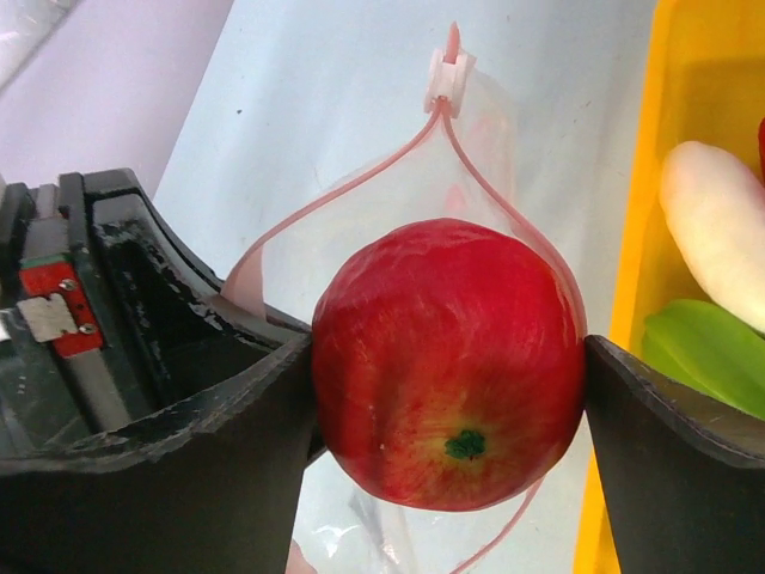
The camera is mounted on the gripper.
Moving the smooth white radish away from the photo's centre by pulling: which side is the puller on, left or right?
right
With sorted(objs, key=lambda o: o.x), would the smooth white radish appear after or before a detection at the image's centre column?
after
